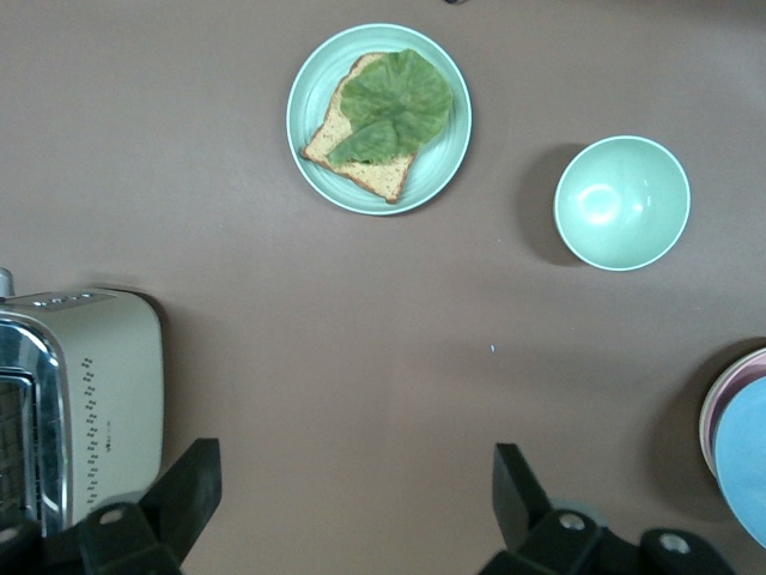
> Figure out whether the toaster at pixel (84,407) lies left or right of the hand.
Left.
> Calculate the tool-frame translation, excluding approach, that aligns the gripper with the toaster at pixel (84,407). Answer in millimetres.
Left by 263 millimeters; down by 63 millimeters.
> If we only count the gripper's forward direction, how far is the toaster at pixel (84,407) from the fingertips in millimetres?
About 245 millimeters.
